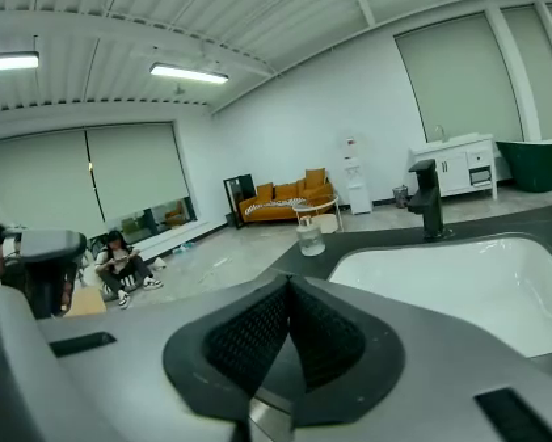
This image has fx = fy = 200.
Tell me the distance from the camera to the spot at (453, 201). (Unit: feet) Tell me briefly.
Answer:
6.8 ft.
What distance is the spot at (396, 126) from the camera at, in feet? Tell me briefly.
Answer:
Close to 7.7 ft.
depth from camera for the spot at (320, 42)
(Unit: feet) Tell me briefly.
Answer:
Around 7.4 ft.
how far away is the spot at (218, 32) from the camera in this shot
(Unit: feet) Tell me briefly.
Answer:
It's roughly 5.7 ft from the lens.
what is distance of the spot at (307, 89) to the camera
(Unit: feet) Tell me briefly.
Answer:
The depth is 9.4 ft.
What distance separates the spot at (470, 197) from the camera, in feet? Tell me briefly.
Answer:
It's roughly 6.4 ft from the lens.
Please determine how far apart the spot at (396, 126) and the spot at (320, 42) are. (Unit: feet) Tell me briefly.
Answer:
About 6.0 ft apart.
